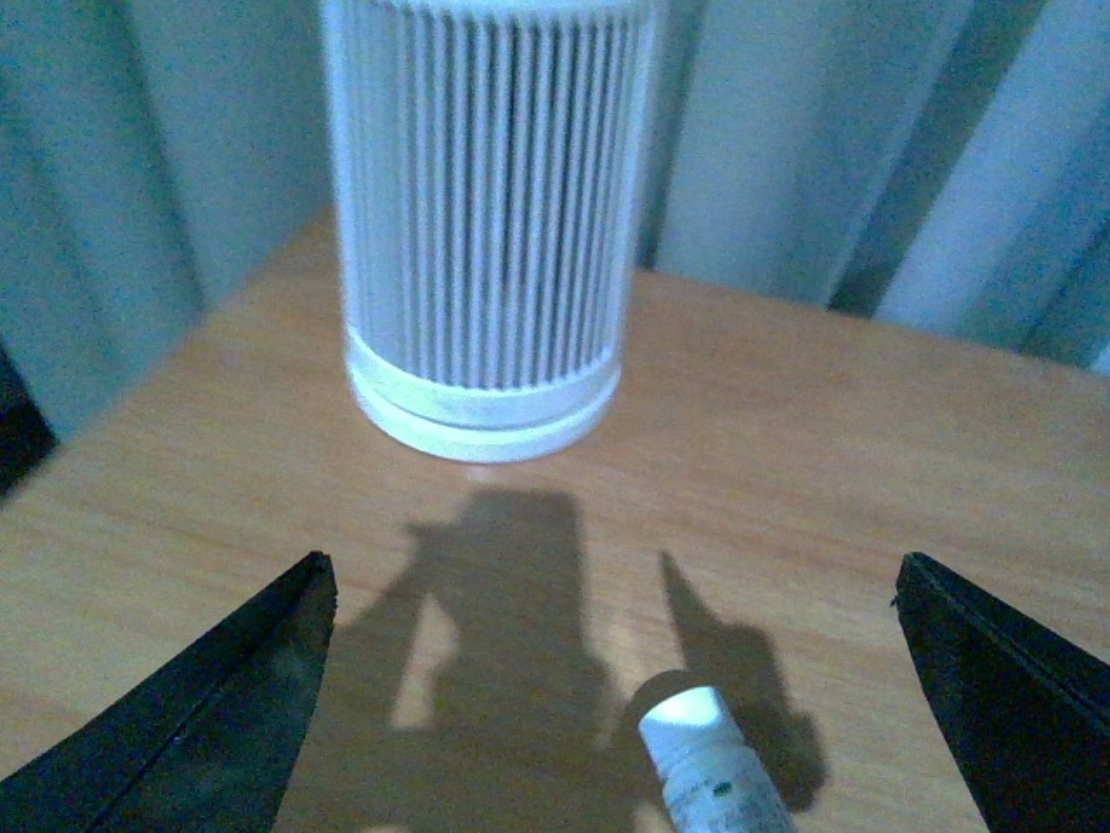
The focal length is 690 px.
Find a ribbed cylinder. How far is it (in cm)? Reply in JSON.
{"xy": [486, 226], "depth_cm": 21.6}
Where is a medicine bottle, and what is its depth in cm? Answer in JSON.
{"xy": [701, 764], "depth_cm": 17.4}
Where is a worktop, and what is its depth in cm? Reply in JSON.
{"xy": [868, 434], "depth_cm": 31.0}
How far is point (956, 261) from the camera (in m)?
0.404
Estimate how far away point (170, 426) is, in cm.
26.6
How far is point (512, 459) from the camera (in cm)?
27.0
